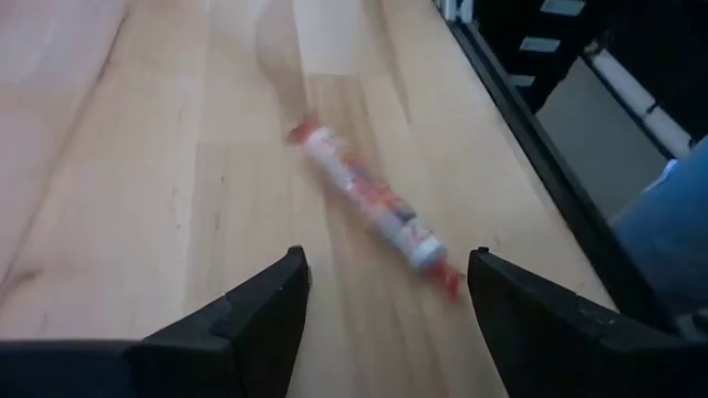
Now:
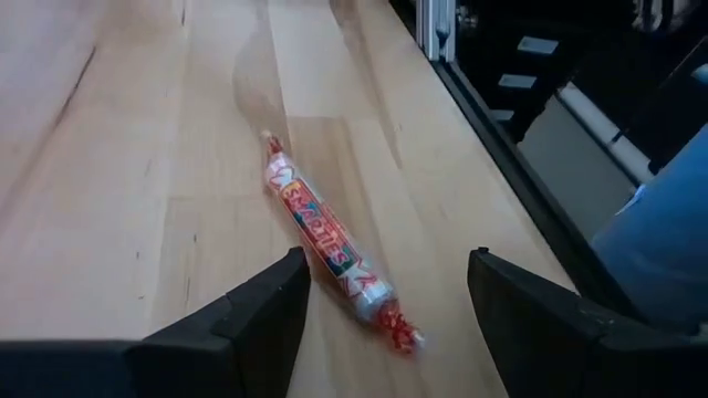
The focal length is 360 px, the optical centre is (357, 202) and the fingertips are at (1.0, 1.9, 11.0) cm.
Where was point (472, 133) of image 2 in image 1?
[489, 99]
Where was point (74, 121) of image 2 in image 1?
[113, 78]
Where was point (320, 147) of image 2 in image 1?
[334, 104]
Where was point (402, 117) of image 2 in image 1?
[415, 78]
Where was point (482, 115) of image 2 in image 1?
[499, 80]
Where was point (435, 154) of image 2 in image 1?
[449, 117]
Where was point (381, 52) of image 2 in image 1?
[397, 12]
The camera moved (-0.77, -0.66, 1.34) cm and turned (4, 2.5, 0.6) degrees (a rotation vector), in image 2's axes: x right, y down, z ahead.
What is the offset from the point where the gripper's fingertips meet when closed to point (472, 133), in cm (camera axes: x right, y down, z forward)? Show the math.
Same point in image 1: (489, 99)
Lens distortion: small
Corrected for the turn = (489, 99) rotated by (-4, -2.5, -0.6) degrees = (468, 126)
Parallax in y = 126 - 133 = -7 px, too small to triangulate
Estimated depth ≈ 17.5 cm
Right of the camera = (x - centre x) · depth / focal length = (472 - 357) · 17.5 / 360 = 5.6 cm
Down from the camera = (y - centre y) · depth / focal length = (133 - 202) · 17.5 / 360 = -3.4 cm
Offset = (right, down, depth) - fingertips = (5.6, -3.4, 17.5) - (1.0, 1.9, 11.0) = (4.6, -5.3, 6.5) cm
If I closed now, would that point be between the fingertips? no
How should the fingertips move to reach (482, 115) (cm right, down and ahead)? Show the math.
Same point in image 1: (499, 80)
Lens distortion: small
Corrected for the turn = (499, 80) rotated by (-4, -2.5, -0.6) degrees = (477, 108)
Parallax in y = 108 - 115 = -7 px, too small to triangulate
Estimated depth ≈ 18.3 cm
Right of the camera = (x - centre x) · depth / focal length = (482 - 357) · 18.3 / 360 = 6.4 cm
Down from the camera = (y - centre y) · depth / focal length = (115 - 202) · 18.3 / 360 = -4.4 cm
Offset = (right, down, depth) - fingertips = (6.4, -4.4, 18.3) - (1.0, 1.9, 11.0) = (5.4, -6.3, 7.3) cm
If I closed now, would that point be between the fingertips? no
